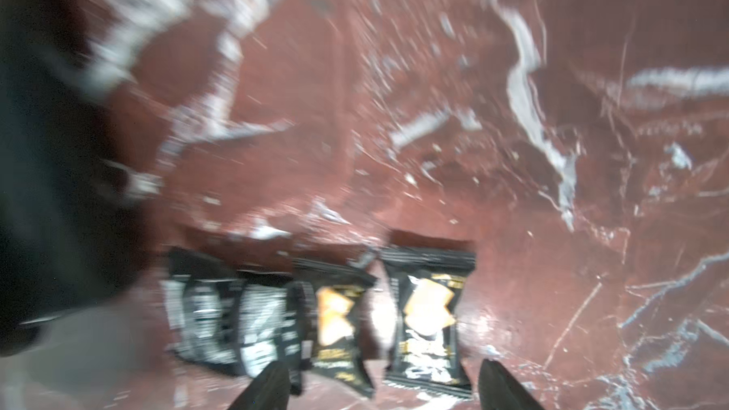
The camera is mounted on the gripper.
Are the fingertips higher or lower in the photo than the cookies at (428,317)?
Lower
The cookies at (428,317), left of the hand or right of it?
Right
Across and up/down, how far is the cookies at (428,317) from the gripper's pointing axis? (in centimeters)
3 cm right; 3 cm down
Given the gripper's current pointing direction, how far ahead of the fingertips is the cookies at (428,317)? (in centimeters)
6 cm
